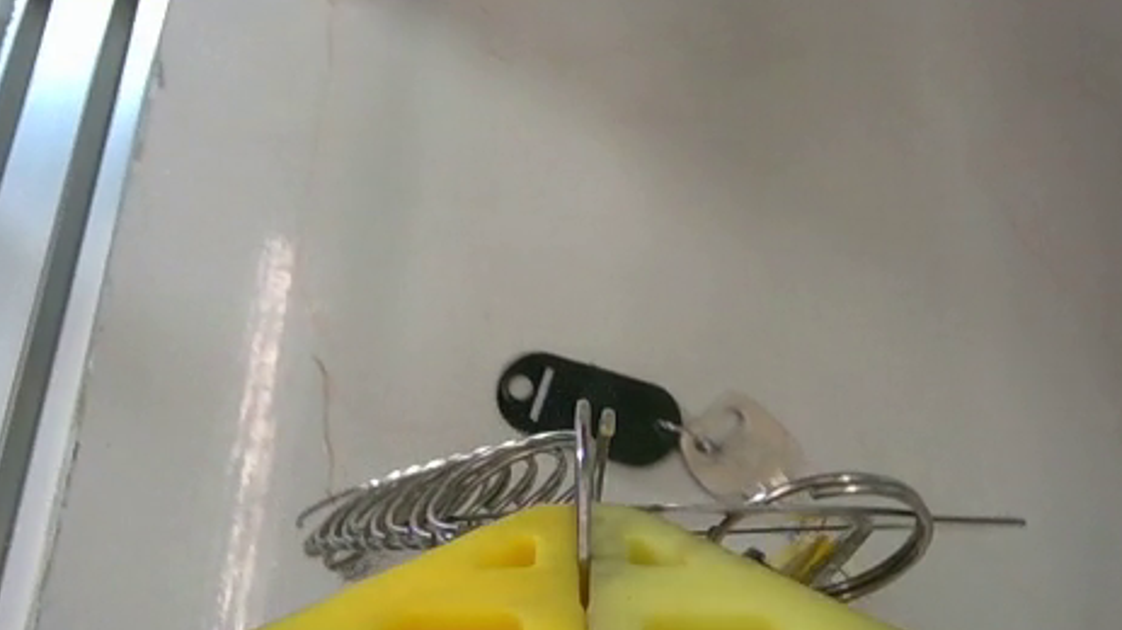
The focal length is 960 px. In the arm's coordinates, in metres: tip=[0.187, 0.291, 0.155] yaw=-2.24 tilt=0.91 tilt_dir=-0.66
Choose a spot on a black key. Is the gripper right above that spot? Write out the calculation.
Black key: pixel (577, 388)
Spot straight below the gripper: (591, 622)
Offset right in the image ≈ -0.003 m
Offset up in the image ≈ 0.056 m
Image right, in the arm's axes = (cos(yaw), sin(yaw)) = (cos(-2.24), sin(-2.24)) = (-0.620, -0.784)
Image up, in the arm's axes = (-sin(yaw), cos(yaw)) = (0.784, -0.620)
Move = offset right * image right + offset up * image up = -0.003 * (-0.620, -0.784) + 0.056 * (0.784, -0.620) = (0.046, -0.032) m
New position = tip + move = (0.187, 0.291) + (0.046, -0.032) = (0.233, 0.259) m
Length of the move = sqrt(0.046^2 + (-0.032)^2) = 0.056 m
Lined up (within 0.02 m)? 0.056 >= 0.02, so no
